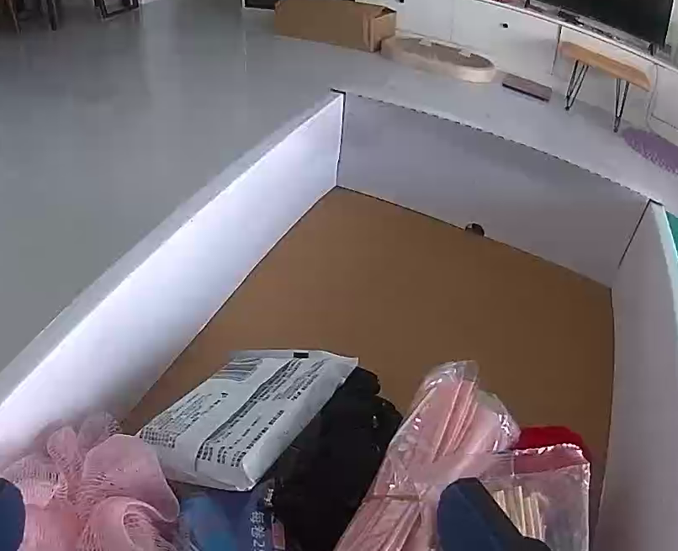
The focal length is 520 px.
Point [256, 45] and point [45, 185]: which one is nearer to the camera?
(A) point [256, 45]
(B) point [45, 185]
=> B
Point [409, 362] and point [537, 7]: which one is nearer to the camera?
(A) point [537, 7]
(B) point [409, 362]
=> B
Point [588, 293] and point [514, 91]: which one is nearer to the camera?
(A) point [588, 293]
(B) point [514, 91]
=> A
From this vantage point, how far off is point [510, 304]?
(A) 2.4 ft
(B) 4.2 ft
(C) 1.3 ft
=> C
